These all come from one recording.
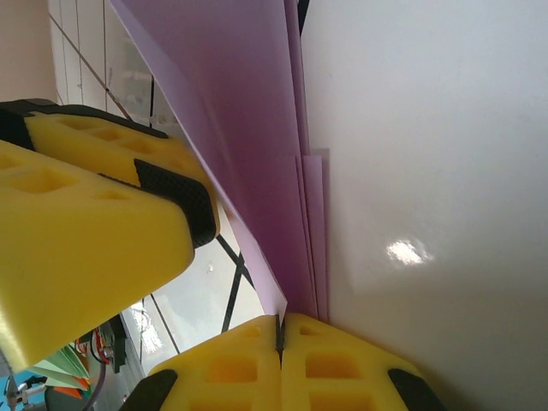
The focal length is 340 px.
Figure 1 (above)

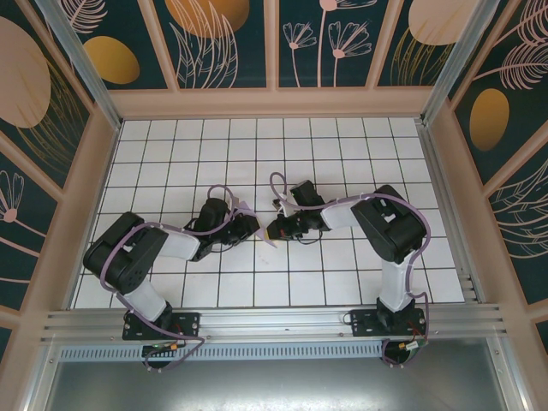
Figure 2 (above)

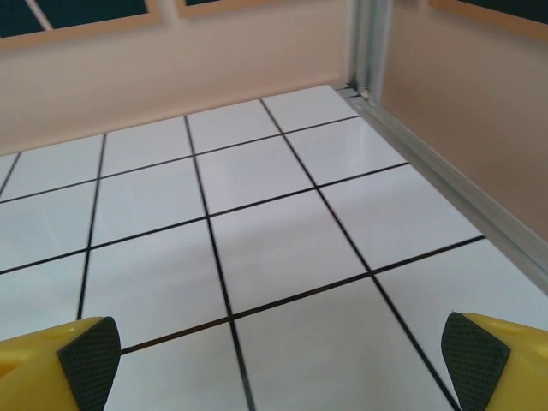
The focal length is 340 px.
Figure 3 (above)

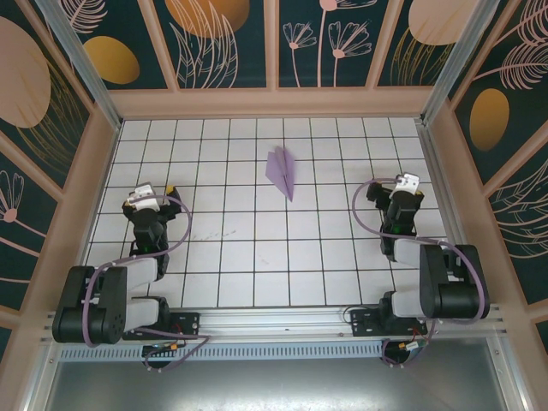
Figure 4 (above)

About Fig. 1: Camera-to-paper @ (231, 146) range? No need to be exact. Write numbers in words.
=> Nine centimetres.
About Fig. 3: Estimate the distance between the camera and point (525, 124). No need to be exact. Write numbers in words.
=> Twenty-eight centimetres.
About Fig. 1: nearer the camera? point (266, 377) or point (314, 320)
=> Point (266, 377).
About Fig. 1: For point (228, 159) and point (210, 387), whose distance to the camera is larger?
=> Point (228, 159).
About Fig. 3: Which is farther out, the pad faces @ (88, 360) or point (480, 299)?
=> Point (480, 299).
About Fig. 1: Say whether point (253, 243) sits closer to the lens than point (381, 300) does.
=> No.
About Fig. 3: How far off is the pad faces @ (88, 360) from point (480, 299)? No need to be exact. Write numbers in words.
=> Twenty-two centimetres.
